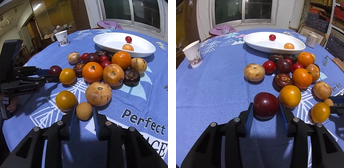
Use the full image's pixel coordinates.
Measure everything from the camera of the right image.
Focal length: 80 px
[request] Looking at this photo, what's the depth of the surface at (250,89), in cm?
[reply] Approximately 15.6 centimetres.
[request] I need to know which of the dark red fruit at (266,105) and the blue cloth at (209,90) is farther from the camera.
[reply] The blue cloth.
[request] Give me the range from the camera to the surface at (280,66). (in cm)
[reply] Approximately 16.4 centimetres.
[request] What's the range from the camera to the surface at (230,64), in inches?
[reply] Approximately 8.3 inches.
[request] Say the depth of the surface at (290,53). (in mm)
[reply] Approximately 219 millimetres.
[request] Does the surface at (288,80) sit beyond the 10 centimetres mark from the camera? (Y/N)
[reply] Y.
